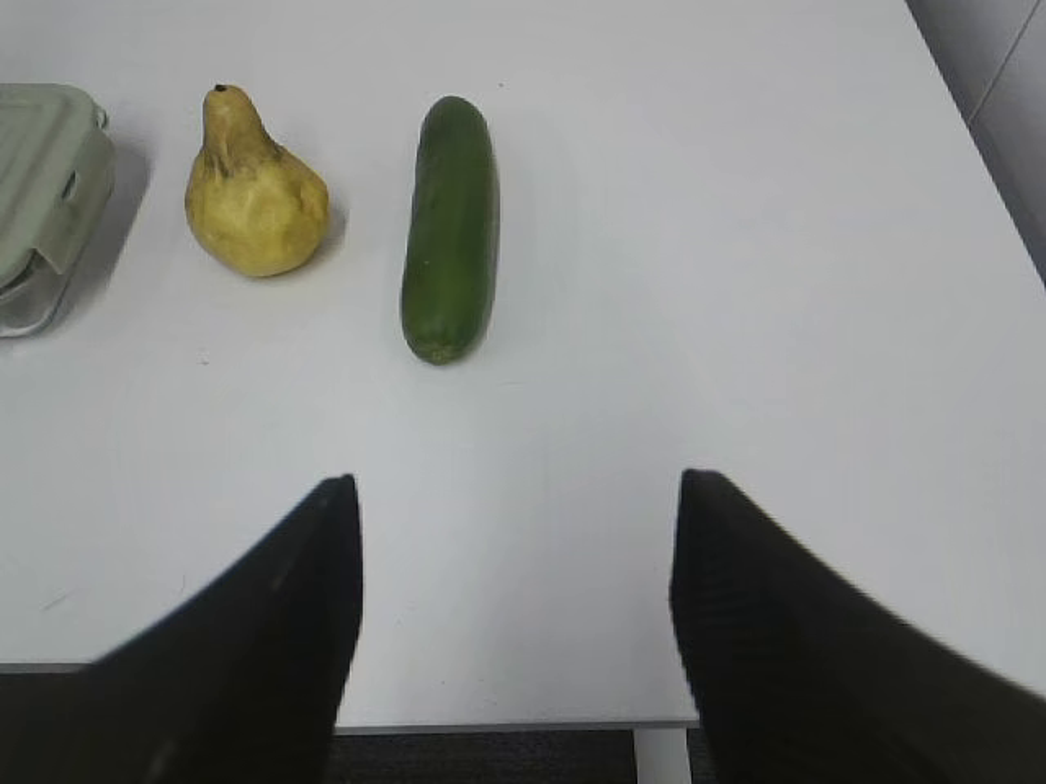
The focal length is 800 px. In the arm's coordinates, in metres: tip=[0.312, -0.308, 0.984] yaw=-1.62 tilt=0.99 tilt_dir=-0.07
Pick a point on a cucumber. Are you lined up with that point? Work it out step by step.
Cucumber: pixel (451, 245)
Where the gripper would land if it went straight down: (495, 740)
Gap right in the picture: about -0.022 m
Gap up in the picture: about 0.213 m
Picture right, in the arm's axes = (cos(yaw), sin(yaw)) = (cos(-1.62), sin(-1.62)) = (-0.049, -0.999)
Picture up, in the arm's axes = (-sin(yaw), cos(yaw)) = (0.999, -0.049)
Move = gap right * picture right + gap up * picture up = -0.022 * (-0.049, -0.999) + 0.213 * (0.999, -0.049) = (0.214, 0.012) m
New position = tip + move = (0.312, -0.308) + (0.214, 0.012) = (0.526, -0.296) m
Length of the move = sqrt(0.214^2 + 0.012^2) = 0.214 m
Lined up (within 0.02 m)? 0.214 >= 0.02, so no
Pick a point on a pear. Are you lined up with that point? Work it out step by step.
Pear: pixel (255, 203)
Where the gripper would land if it went straight down: (495, 740)
Gap right in the picture: about -0.114 m
Gap up in the picture: about 0.229 m
Picture right, in the arm's axes = (cos(yaw), sin(yaw)) = (cos(-1.62), sin(-1.62)) = (-0.049, -0.999)
Picture up, in the arm's axes = (-sin(yaw), cos(yaw)) = (0.999, -0.049)
Move = gap right * picture right + gap up * picture up = -0.114 * (-0.049, -0.999) + 0.229 * (0.999, -0.049) = (0.234, 0.103) m
New position = tip + move = (0.312, -0.308) + (0.234, 0.103) = (0.546, -0.205) m
Length of the move = sqrt(0.234^2 + 0.103^2) = 0.256 m
Lined up (within 0.02 m)? 0.256 >= 0.02, so no
